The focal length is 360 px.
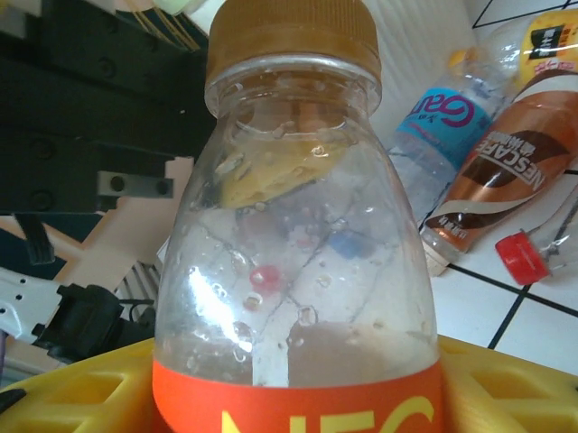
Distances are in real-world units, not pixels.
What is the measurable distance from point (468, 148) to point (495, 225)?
0.208 feet

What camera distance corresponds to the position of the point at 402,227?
0.073 metres

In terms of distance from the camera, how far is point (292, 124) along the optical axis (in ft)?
0.240

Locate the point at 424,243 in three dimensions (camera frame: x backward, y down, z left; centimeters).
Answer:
(-27.1, 1.7, -10.4)

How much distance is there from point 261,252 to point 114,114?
0.091 meters

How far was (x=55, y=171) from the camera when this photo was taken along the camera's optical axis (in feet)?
0.348

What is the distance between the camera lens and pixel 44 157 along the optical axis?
104 mm

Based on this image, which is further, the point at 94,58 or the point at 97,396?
the point at 94,58

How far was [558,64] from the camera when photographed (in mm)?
267

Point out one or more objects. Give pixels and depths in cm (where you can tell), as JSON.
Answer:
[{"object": "loose red cap", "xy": [521, 256], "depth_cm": 21.1}, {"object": "brown cap", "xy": [292, 36], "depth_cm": 7.1}, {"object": "clear plastic bottle", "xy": [293, 271]}]

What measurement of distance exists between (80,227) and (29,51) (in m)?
0.682

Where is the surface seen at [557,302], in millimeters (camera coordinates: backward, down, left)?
(-218, 51, -166)

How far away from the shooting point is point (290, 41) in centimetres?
7.1

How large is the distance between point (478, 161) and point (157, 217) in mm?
664

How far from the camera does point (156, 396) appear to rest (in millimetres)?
64

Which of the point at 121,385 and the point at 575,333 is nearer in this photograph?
the point at 121,385

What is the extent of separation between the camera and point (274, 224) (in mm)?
65

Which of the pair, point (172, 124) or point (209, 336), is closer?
point (209, 336)
